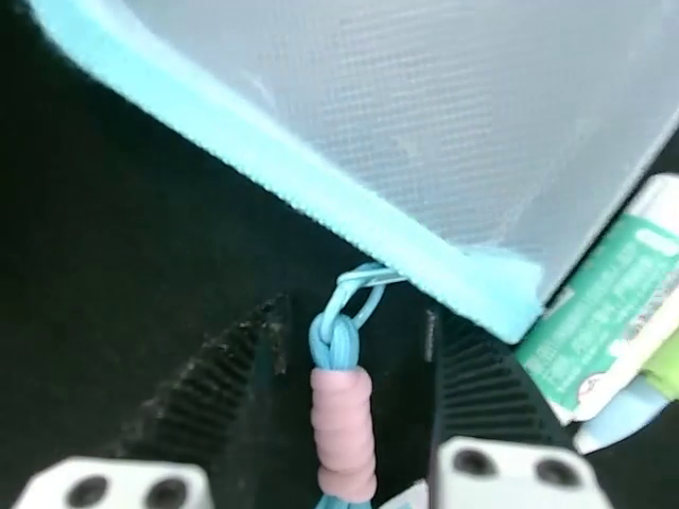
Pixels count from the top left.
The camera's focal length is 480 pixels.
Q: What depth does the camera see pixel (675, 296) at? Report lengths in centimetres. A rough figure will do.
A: About 11 cm from the camera.
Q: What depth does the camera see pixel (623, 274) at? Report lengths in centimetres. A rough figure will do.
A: About 11 cm from the camera.
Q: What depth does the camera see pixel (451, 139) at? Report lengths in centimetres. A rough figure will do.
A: About 12 cm from the camera.
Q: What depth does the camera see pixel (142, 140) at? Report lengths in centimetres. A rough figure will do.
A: About 12 cm from the camera.
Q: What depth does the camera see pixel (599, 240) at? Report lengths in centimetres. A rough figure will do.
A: About 13 cm from the camera.
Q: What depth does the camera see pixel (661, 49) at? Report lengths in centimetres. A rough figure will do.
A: About 12 cm from the camera.
